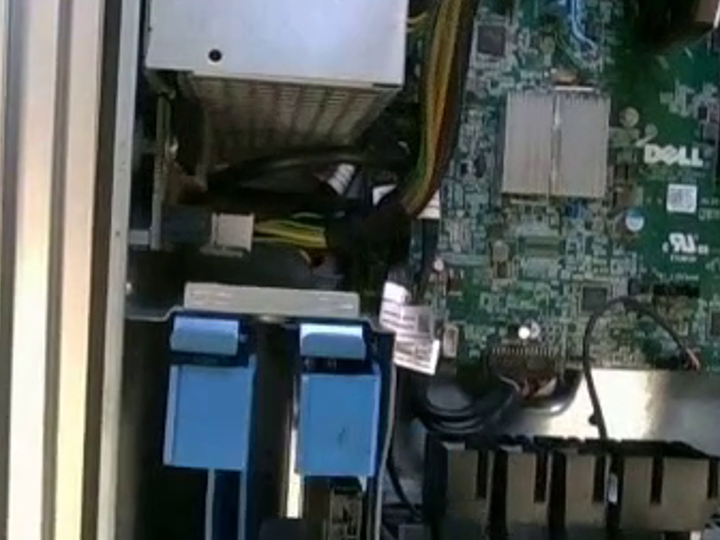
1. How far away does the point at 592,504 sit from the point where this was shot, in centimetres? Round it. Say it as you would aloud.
twenty-nine centimetres
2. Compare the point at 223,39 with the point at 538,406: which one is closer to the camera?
the point at 223,39
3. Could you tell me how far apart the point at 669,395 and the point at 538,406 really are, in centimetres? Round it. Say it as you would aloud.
six centimetres
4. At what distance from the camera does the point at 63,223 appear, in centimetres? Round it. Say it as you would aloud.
thirty-six centimetres
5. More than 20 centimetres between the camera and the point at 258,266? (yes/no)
yes
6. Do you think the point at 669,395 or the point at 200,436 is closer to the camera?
the point at 200,436
